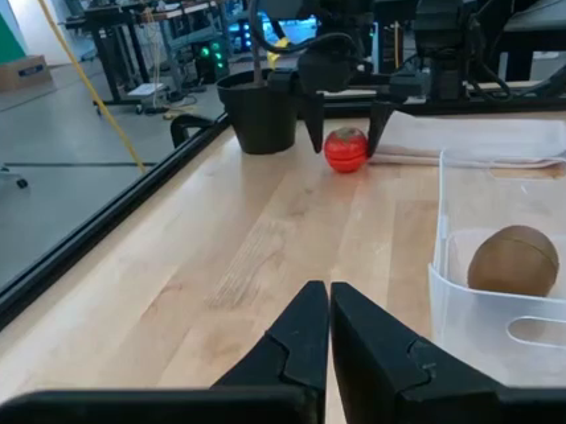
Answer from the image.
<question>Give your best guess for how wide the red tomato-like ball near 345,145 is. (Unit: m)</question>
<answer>0.050 m</answer>
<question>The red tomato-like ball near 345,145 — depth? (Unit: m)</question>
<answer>0.503 m</answer>
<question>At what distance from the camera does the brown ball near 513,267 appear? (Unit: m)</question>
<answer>0.272 m</answer>
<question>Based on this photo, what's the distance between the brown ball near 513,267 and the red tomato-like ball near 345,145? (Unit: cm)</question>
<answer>27.4 cm</answer>
